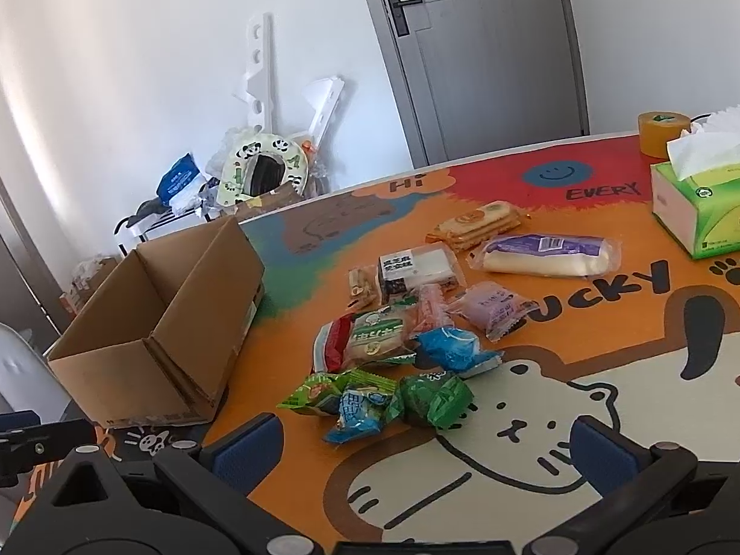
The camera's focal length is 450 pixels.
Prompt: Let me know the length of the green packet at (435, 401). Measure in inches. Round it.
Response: 2 inches

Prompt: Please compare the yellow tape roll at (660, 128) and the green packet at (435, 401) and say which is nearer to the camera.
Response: the green packet

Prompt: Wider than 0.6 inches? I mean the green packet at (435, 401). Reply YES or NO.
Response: YES

